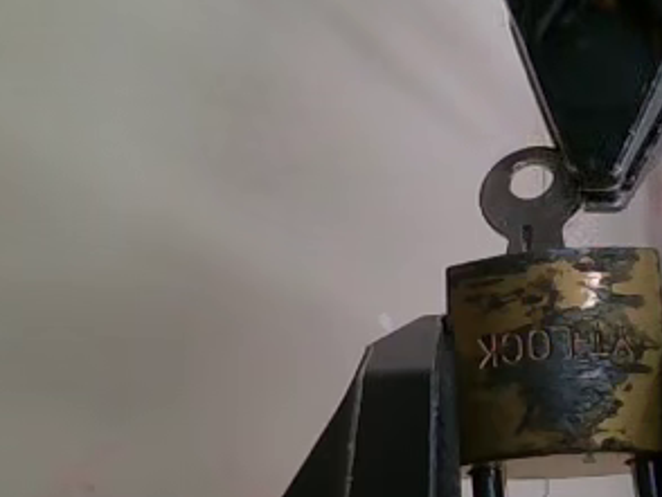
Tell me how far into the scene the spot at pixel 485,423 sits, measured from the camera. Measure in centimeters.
8.7 centimeters.
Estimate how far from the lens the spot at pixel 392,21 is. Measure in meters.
0.337 meters.
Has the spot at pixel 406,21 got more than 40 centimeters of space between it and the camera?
No.
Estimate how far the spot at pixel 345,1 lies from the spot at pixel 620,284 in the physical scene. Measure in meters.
0.247 meters.
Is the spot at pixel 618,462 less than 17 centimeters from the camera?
Yes.
